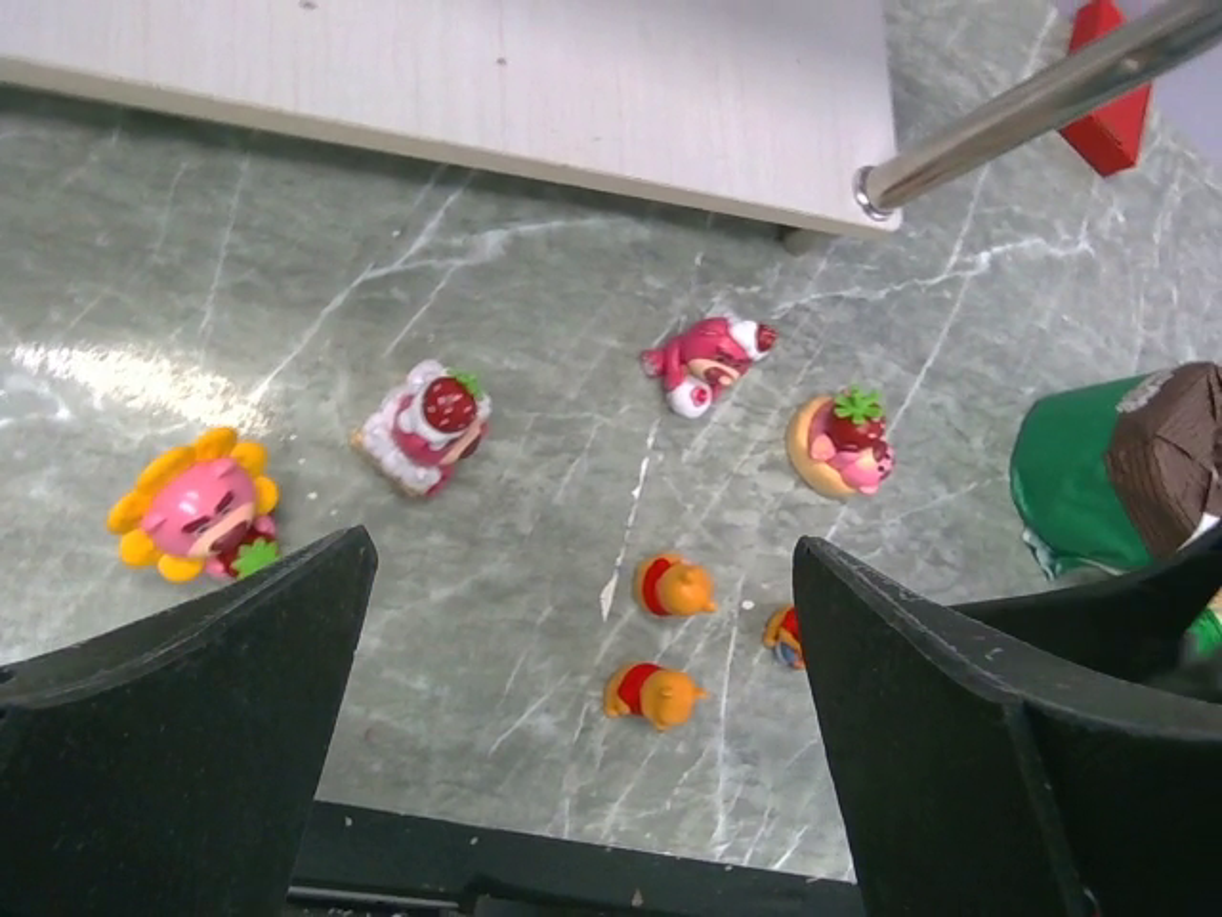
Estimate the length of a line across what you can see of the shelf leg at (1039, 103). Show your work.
True span ≈ 2.5 cm
Edges: (1027, 79), (1055, 131)
Span in pixels = √((1055 - 1027)² + (131 - 79)²) = 59 px
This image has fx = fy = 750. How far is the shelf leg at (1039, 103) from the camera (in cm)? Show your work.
Distance from the camera = focal length · true span / span in pixels = 750 · 2.5 / 59 = 31.8 cm
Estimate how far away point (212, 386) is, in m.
0.303
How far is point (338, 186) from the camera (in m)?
0.334
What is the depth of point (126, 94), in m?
0.249
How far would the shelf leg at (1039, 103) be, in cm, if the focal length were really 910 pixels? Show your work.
Distance from the camera = focal length · true span / span in pixels = 910 · 2.5 / 59 = 38.6 cm
